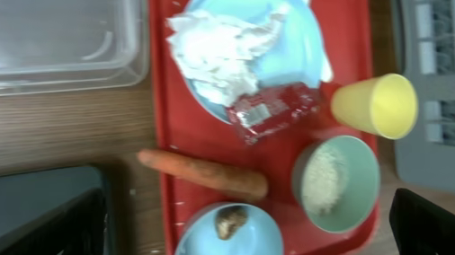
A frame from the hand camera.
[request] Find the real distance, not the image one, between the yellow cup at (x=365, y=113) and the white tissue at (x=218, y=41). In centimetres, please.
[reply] 18.5 centimetres
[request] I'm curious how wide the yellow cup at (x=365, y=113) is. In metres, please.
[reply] 0.064 metres
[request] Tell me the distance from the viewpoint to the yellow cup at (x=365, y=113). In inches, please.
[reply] 13.2 inches
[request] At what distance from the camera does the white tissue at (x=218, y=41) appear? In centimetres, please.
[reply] 30.2 centimetres
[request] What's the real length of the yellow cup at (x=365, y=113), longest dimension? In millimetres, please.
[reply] 102 millimetres
